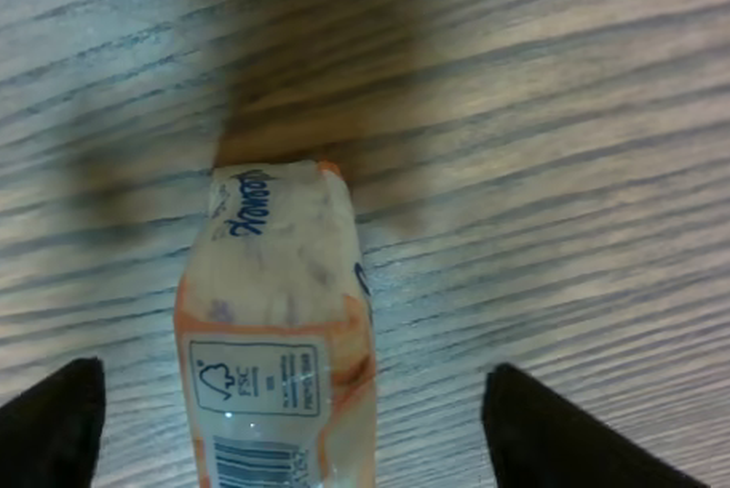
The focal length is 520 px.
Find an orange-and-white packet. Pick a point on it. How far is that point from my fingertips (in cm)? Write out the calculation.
Where the fingertips would meet: pixel (296, 388), depth ≈ 9.5 cm
Orange-and-white packet: pixel (277, 330), depth ≈ 7.1 cm
Ahead = object depth - fingertip depth = 7.1 - 9.5 = -2.4 cm
Right of the fingertips ≈ -0.3 cm
Down from the fingertips ≈ -1.7 cm
Distance = sqrt(ahead^2 + right^2 + down^2) = sqrt((-2.4)^2 + (-0.3)^2 + (-1.7)^2) = 3.0 cm
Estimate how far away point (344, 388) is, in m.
0.07
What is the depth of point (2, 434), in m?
0.07
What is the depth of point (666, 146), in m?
0.11
